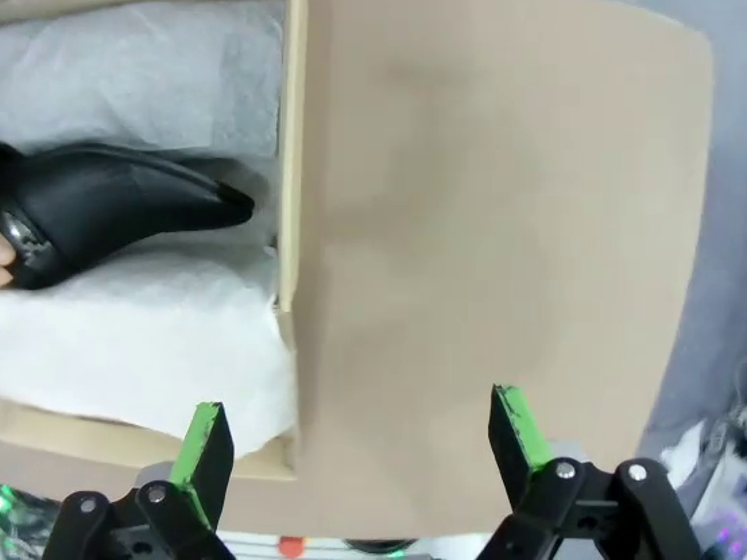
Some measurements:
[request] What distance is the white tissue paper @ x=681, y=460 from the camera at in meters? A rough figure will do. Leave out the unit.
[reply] 1.56
